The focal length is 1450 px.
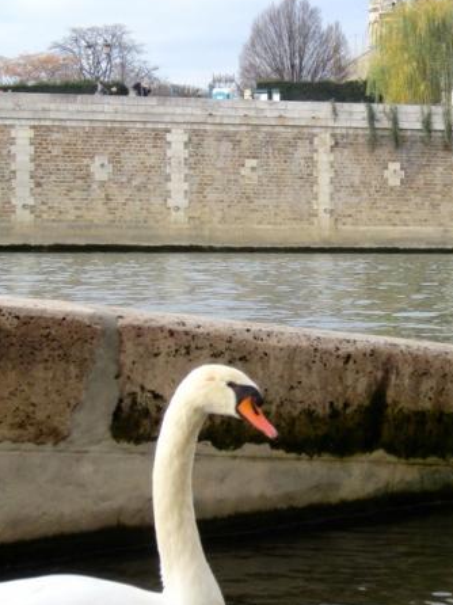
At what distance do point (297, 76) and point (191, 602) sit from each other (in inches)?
2927

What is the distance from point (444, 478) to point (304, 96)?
4510 centimetres

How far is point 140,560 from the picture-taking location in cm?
497

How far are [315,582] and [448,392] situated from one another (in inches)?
49.3

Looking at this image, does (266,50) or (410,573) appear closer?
(410,573)

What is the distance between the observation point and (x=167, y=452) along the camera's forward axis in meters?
3.24

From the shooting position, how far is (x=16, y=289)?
18.5 meters

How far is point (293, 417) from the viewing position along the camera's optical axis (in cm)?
538

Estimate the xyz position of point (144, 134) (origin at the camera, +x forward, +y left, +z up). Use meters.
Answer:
(36.29, 2.05, 4.19)

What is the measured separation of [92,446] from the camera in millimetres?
4945

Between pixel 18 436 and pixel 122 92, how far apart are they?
1895 inches

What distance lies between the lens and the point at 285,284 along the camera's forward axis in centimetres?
2145

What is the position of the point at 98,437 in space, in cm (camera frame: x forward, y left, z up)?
(494, 43, -46)

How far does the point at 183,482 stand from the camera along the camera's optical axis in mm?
3248

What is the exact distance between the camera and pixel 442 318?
607 inches

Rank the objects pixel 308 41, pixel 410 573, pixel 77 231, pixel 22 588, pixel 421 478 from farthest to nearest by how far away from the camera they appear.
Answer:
pixel 308 41 > pixel 77 231 > pixel 421 478 > pixel 410 573 > pixel 22 588

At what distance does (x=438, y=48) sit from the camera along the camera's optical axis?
4449 centimetres

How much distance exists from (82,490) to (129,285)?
1578 cm

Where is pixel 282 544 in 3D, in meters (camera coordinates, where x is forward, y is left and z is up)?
(5.25, -0.20, -0.87)

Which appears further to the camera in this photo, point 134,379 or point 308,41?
point 308,41

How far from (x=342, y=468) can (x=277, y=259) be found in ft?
86.7

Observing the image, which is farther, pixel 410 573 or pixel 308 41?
pixel 308 41

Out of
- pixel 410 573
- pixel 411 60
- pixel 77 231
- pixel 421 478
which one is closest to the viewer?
pixel 410 573
